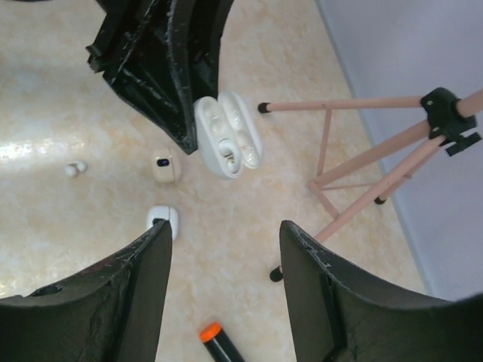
gripper pushed 20 centimetres where it points... still short of the charging case at x=229, y=142? -> No
